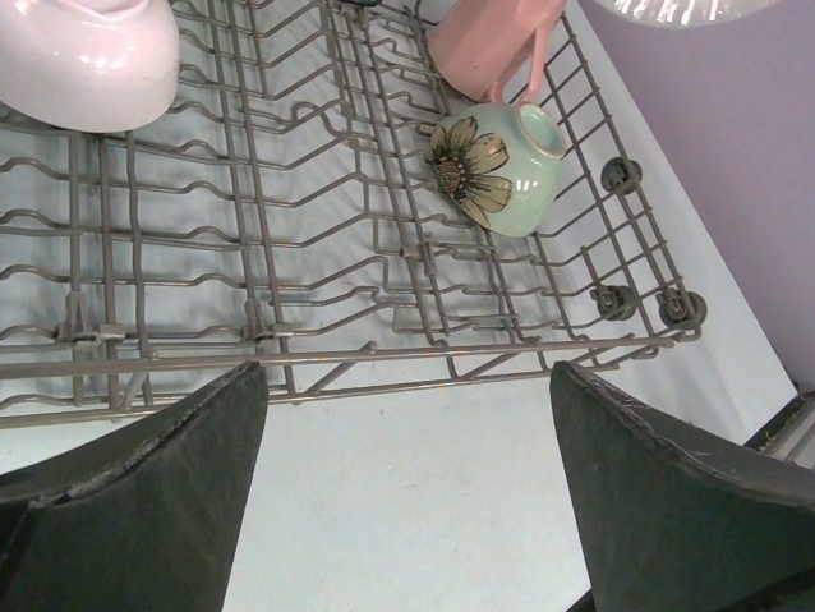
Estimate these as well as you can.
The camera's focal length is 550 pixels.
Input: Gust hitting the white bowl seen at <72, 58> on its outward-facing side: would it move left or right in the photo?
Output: Right.
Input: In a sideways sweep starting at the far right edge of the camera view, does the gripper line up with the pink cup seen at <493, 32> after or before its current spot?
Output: Before.
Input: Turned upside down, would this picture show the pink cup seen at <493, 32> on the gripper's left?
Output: Yes.
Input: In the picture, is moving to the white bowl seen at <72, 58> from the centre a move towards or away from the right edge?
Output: Away from.
